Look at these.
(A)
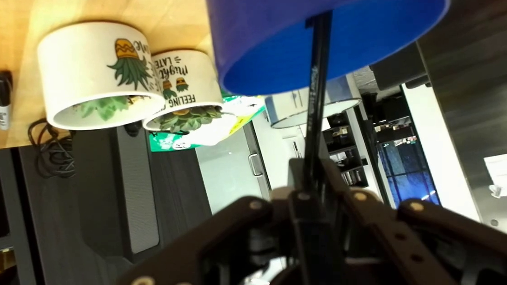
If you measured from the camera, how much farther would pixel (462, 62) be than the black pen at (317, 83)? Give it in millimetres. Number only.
2042

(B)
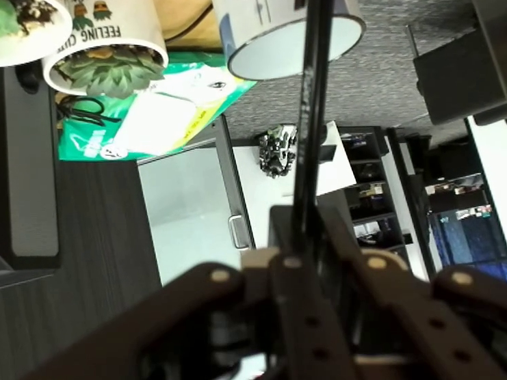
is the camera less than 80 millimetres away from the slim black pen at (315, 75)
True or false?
false

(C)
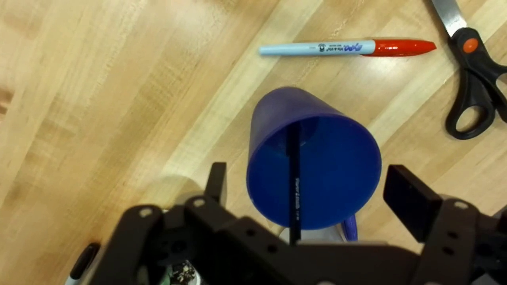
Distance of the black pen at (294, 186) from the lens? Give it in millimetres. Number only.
198

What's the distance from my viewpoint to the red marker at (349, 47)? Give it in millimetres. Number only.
228

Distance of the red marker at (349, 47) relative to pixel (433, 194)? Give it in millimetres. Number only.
140

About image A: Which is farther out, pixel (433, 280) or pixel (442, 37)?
pixel (442, 37)

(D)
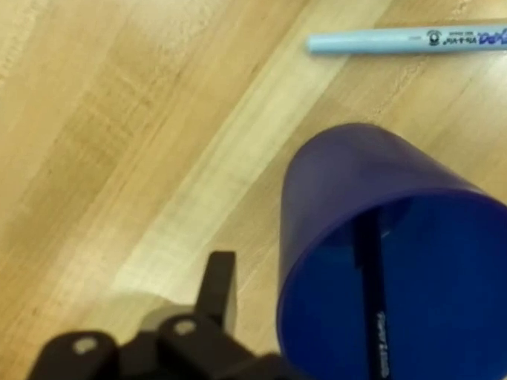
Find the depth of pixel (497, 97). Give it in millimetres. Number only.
231

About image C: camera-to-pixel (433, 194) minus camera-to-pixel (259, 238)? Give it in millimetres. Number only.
40

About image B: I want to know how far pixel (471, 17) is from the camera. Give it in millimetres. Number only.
3416

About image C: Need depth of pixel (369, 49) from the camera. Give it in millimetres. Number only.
230

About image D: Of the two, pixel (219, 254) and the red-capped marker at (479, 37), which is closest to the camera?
pixel (219, 254)

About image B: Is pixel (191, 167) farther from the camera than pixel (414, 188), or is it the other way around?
pixel (414, 188)

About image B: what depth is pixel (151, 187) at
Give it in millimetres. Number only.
4319

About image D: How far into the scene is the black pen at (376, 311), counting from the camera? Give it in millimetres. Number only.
182

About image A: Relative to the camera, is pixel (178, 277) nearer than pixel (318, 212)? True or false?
true

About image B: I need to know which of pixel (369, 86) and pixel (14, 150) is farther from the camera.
pixel (369, 86)

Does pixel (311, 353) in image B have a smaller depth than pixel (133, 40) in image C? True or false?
true

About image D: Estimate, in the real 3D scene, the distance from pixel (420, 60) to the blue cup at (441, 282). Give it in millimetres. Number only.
91

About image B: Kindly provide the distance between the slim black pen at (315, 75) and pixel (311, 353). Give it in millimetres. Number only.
84

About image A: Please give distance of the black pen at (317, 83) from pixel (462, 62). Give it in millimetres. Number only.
2492

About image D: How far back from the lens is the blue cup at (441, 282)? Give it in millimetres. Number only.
203

